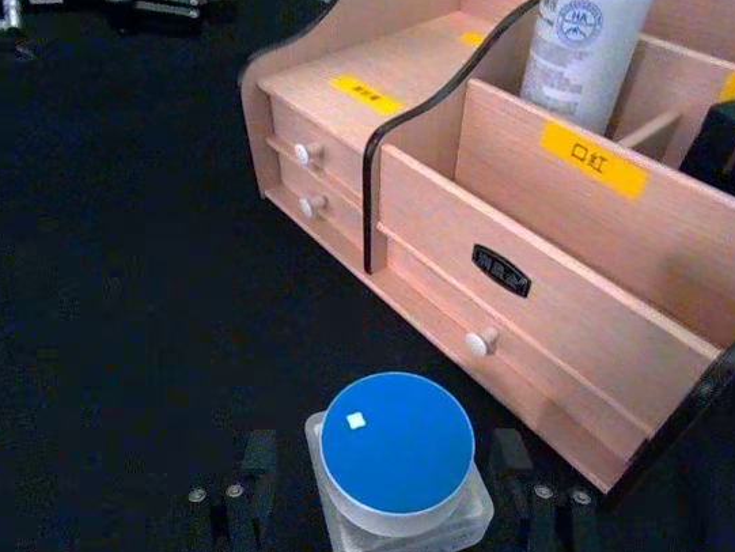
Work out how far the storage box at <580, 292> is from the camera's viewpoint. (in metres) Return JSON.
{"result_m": 0.194}
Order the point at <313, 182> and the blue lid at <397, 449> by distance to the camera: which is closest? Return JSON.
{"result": "blue lid at <397, 449>"}
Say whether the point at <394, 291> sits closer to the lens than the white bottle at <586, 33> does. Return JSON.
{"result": false}
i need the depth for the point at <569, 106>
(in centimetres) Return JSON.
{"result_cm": 24.4}
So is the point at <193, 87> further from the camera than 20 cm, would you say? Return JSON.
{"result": true}
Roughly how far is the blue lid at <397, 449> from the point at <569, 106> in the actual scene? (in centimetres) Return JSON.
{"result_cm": 17.0}
